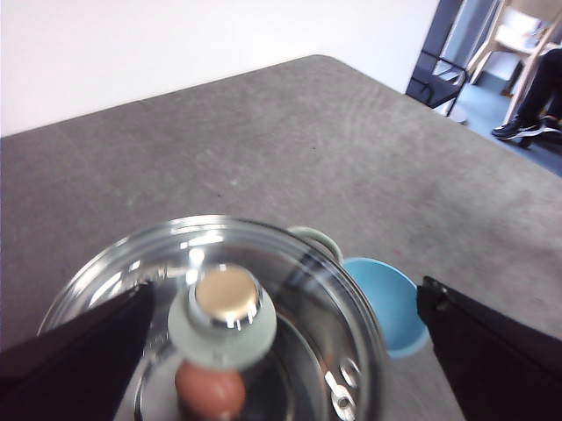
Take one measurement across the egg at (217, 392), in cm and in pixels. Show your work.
Actual size ≈ 5.5 cm
Edges: (176, 385), (244, 398)
Size in pixels = √((244 − 176)² + (398 − 385)²) = 69 px
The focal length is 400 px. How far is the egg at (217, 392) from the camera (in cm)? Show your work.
Distance from the camera = focal length × actual size ÷ size in pixels = 400 × 5.5 ÷ 69 = 31.9 cm
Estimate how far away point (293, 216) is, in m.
0.585
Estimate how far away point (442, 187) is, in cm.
70.2
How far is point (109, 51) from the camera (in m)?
0.650
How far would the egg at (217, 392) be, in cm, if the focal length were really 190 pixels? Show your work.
Distance from the camera = focal length × actual size ÷ size in pixels = 190 × 5.5 ÷ 69 = 15.1 cm
